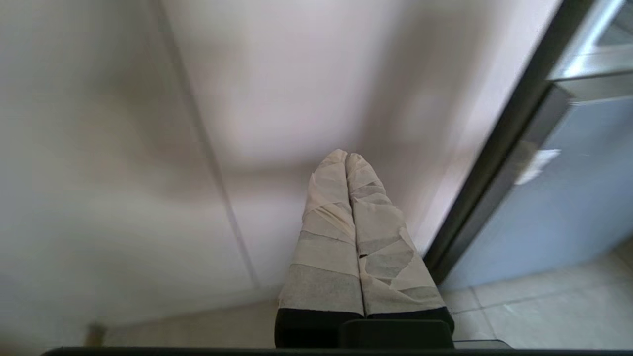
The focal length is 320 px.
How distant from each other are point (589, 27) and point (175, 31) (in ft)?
1.87

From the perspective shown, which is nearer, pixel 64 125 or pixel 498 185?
pixel 64 125

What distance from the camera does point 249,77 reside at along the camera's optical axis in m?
0.43

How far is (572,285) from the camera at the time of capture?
1.14 metres

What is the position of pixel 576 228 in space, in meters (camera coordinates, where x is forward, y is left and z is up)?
(0.883, -0.716, -0.132)

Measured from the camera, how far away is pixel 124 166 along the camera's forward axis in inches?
19.61

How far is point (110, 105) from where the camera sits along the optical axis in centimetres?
41.6

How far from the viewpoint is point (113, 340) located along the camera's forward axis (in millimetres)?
954

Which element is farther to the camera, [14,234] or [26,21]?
[14,234]

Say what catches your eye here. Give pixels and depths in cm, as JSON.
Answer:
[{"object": "cabinet door", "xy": [277, 88], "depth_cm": 45.2}]

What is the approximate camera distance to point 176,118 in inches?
17.82

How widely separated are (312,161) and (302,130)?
0.249ft

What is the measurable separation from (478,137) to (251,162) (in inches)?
17.56

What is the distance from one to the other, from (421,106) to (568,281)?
3.495ft

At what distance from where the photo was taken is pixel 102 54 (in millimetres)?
365

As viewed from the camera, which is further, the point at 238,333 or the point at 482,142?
the point at 238,333

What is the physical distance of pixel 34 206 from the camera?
1.713 feet

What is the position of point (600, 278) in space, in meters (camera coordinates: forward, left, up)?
(1.147, -1.016, -0.353)
